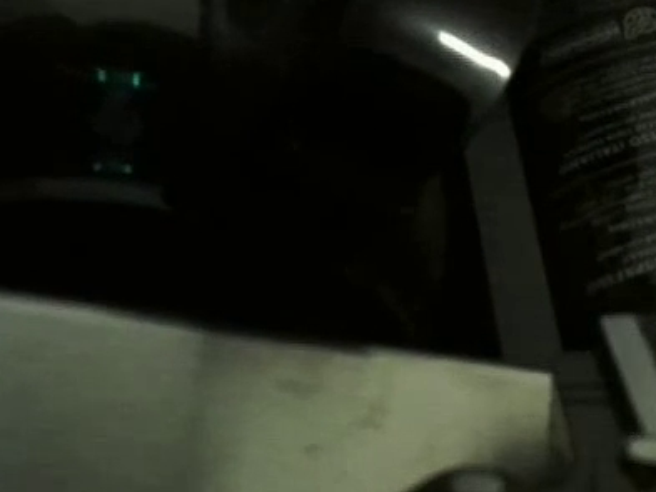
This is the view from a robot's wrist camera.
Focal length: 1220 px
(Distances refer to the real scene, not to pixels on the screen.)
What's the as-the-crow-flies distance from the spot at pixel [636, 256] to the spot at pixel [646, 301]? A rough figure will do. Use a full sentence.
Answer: The straight-line distance between the spot at pixel [636, 256] and the spot at pixel [646, 301] is 14 millimetres.
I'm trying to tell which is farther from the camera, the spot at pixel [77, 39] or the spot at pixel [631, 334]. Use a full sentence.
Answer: Of the spot at pixel [77, 39] and the spot at pixel [631, 334], the one farther from the camera is the spot at pixel [77, 39].
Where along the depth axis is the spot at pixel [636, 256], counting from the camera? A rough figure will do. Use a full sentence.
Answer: Looking through the camera, the spot at pixel [636, 256] is about 309 millimetres away.
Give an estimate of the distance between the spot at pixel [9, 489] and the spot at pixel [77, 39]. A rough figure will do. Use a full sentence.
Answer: Measured in 3D, the distance from the spot at pixel [9, 489] to the spot at pixel [77, 39] is 119 millimetres.
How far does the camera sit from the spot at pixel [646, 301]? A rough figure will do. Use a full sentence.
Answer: The spot at pixel [646, 301] has a depth from the camera of 300 millimetres.
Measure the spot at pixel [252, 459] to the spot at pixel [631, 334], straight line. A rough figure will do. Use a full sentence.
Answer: A straight line from the spot at pixel [252, 459] to the spot at pixel [631, 334] would be 53 millimetres long.
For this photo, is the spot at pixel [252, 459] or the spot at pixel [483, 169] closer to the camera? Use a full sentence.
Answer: Out of the spot at pixel [252, 459] and the spot at pixel [483, 169], closest to the camera is the spot at pixel [252, 459].
